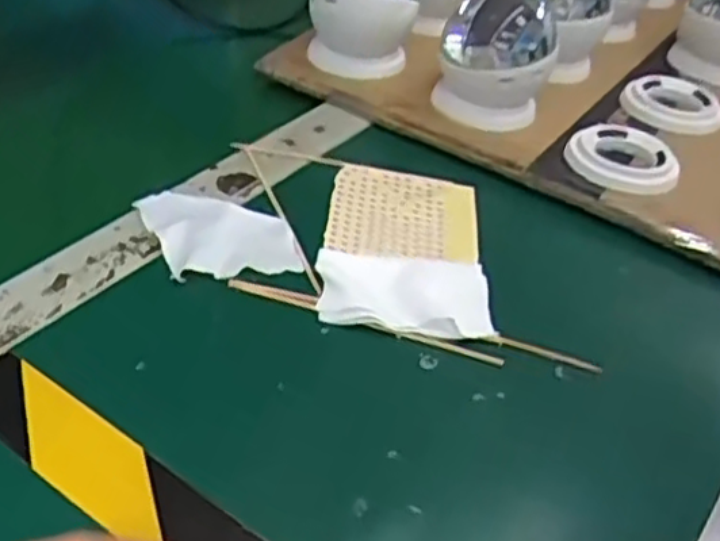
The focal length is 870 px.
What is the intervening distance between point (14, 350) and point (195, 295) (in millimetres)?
98

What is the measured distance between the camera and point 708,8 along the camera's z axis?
2.382ft

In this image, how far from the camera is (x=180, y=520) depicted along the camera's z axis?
1.123ft

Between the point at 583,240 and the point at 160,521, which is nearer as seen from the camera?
the point at 160,521

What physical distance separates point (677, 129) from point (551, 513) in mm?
305

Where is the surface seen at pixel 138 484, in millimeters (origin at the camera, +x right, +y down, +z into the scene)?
(-92, 89, 350)

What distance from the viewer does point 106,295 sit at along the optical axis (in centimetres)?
44.9

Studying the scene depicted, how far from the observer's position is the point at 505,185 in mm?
591

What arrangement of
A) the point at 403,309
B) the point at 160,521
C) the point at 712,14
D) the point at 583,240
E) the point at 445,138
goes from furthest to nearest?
the point at 712,14, the point at 445,138, the point at 583,240, the point at 403,309, the point at 160,521

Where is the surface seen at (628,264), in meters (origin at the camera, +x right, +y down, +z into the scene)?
(0.160, -0.003, 0.539)

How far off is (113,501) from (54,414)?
0.056m

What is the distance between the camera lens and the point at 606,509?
0.655 m

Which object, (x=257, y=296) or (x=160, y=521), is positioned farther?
(x=257, y=296)

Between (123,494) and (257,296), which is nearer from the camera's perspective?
(123,494)

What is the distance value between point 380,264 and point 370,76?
0.237 m

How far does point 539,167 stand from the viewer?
59.4 cm

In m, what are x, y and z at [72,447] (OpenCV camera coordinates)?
(-0.123, 0.075, 0.360)

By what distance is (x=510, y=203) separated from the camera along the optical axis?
0.583m

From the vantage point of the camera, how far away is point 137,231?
489mm

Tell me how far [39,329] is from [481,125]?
356 millimetres

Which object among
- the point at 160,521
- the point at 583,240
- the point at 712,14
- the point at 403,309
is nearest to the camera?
the point at 160,521

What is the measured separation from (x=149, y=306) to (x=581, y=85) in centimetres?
43.9

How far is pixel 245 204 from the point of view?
1.759ft
